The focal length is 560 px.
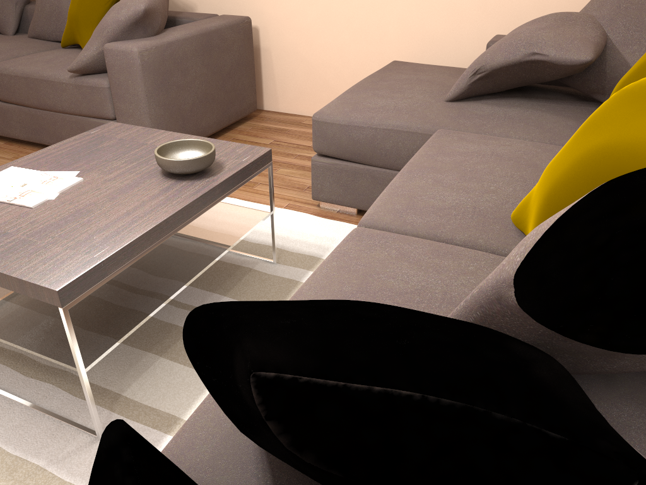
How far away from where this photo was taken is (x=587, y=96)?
2860 mm

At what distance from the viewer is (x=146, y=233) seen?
1691 millimetres

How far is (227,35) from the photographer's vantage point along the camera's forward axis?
3836mm

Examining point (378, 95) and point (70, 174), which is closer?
point (70, 174)

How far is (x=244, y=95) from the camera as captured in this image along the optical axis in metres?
4.18

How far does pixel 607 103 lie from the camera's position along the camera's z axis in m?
1.41

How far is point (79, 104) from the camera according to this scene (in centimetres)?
345

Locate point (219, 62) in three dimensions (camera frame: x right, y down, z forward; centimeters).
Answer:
(-70, -122, 382)

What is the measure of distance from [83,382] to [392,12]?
321 cm

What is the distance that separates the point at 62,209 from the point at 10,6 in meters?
3.66

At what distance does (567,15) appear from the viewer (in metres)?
2.69

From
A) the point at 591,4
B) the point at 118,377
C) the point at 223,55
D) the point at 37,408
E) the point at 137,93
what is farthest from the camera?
the point at 223,55

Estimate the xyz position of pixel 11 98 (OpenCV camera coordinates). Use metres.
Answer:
(-2.06, -0.95, 3.70)

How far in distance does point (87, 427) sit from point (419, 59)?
3174mm

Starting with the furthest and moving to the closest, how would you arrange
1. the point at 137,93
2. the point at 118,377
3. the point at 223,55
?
the point at 223,55
the point at 137,93
the point at 118,377

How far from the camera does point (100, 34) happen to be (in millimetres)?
3229

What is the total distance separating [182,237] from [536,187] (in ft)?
4.46

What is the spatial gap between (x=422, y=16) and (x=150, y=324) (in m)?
2.77

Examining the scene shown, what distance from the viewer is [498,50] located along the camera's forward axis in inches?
101

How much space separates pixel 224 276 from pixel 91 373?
71 cm

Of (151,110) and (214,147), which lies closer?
(214,147)

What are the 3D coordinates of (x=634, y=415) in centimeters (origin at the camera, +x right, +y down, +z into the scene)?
(58, 32, 105)

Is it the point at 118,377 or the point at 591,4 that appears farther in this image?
the point at 591,4
